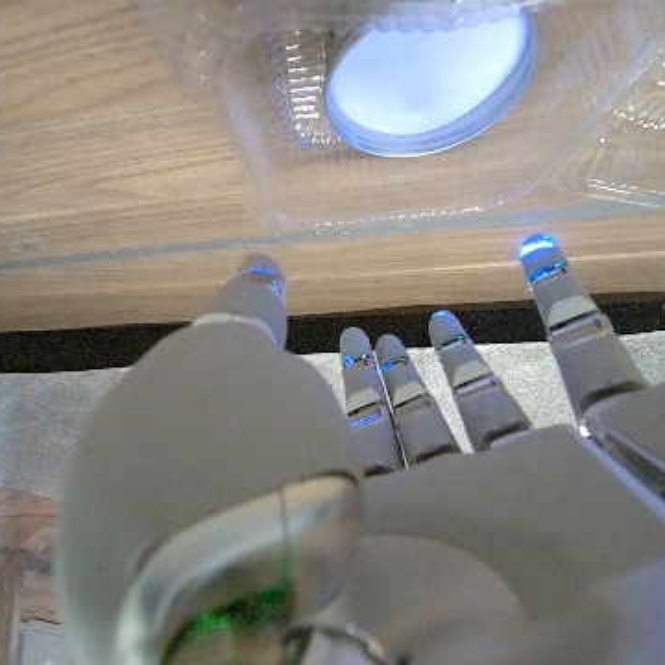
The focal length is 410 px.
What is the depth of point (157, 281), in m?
0.465
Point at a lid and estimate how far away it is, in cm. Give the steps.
Location: (429, 82)
Edge pixels: (325, 101), (532, 74)
Span in pixels = √((532 - 325)² + (101 - 74)²) = 209 px
Physical span ≈ 9.6 cm
Distance from the camera = focal length · physical span / span in pixels = 410 · 9.6 / 209 = 18.8 cm
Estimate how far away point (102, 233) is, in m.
0.350
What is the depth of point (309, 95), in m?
0.201
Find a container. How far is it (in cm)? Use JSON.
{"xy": [224, 74], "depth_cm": 19.0}
